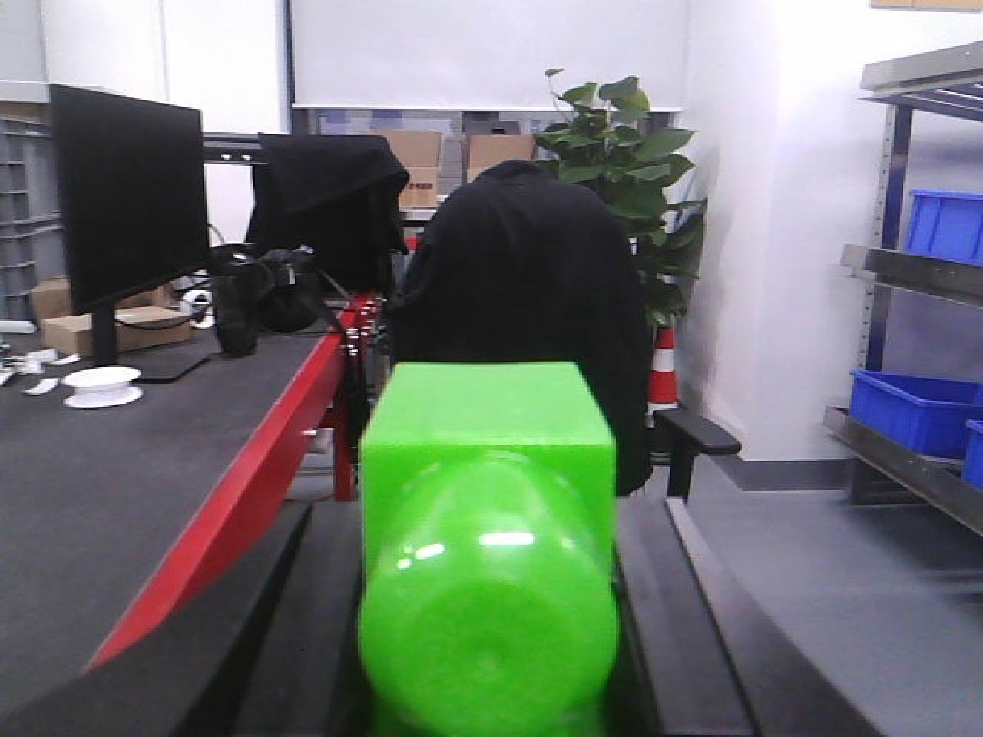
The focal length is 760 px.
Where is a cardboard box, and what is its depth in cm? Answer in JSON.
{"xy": [66, 333], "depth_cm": 143.2}
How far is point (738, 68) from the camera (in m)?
2.663
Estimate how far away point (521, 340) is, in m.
1.574
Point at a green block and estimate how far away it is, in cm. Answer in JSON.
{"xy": [489, 621], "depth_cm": 7.6}
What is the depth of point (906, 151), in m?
2.335
